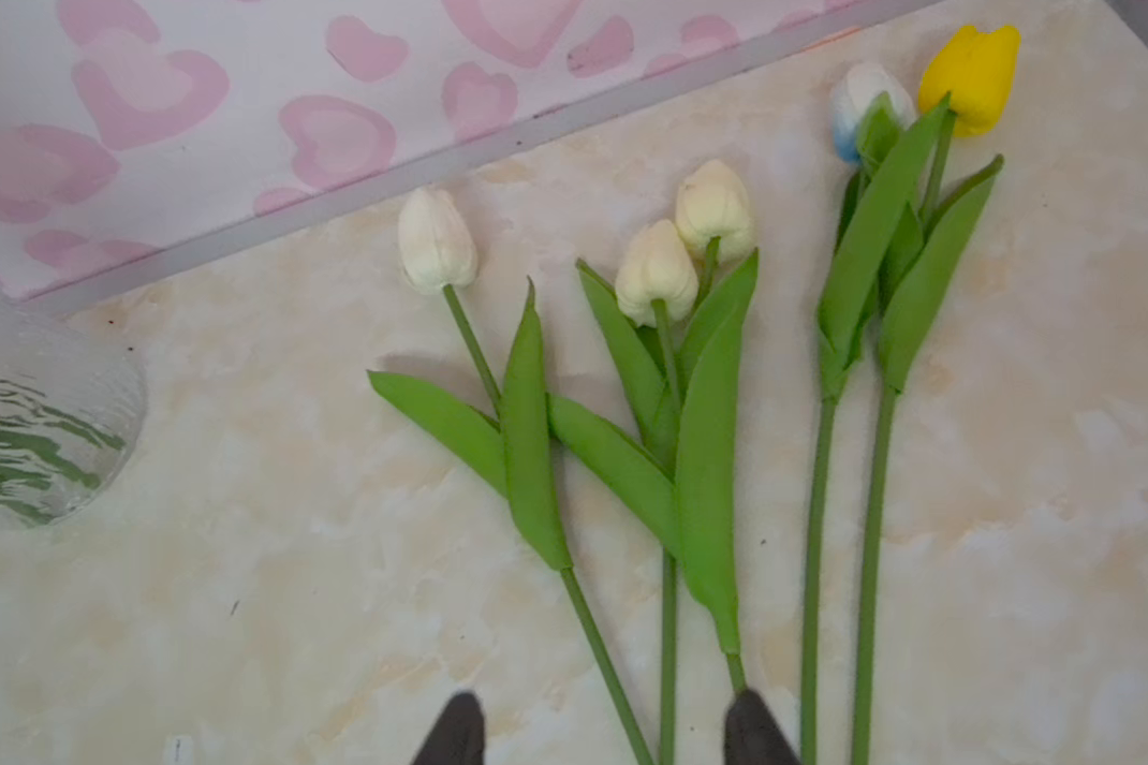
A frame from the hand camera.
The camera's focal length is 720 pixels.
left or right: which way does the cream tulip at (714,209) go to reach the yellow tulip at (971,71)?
right

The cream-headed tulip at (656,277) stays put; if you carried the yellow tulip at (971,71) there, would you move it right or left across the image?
left

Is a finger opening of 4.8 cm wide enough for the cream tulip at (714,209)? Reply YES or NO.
YES

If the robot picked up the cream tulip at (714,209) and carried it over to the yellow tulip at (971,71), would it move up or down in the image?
up

